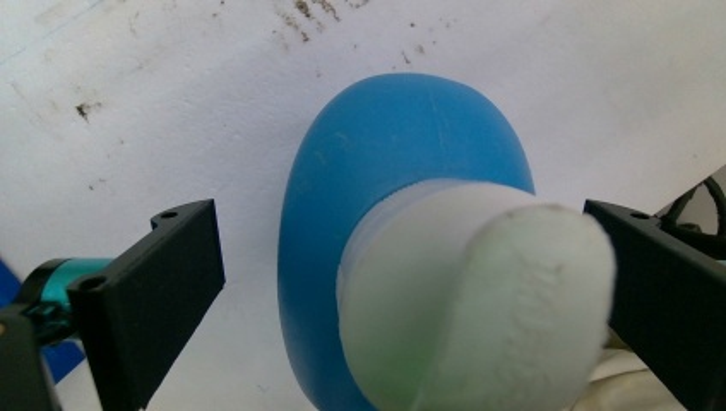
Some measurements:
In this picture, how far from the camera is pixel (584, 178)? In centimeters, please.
25.1

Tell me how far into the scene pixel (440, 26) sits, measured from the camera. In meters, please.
0.223

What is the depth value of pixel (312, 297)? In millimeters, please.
64

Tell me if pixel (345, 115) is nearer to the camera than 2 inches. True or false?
False

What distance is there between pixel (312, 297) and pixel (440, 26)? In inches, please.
8.2

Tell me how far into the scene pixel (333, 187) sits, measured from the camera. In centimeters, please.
6.1

